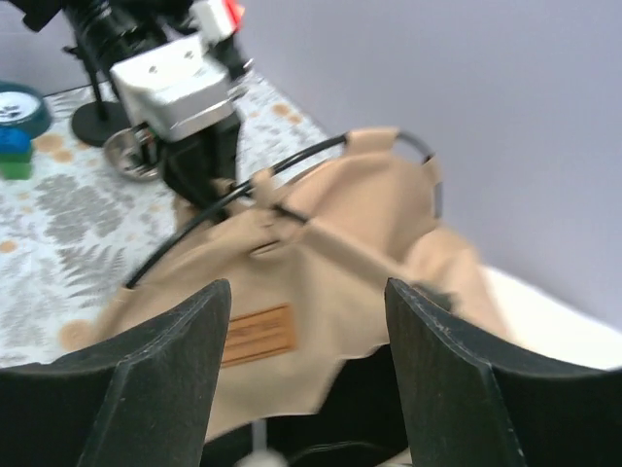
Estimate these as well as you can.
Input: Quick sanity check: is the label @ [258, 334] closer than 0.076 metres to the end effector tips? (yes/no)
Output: no
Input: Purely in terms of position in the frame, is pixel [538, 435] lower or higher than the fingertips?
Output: lower
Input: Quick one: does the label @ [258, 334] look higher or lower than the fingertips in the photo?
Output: lower
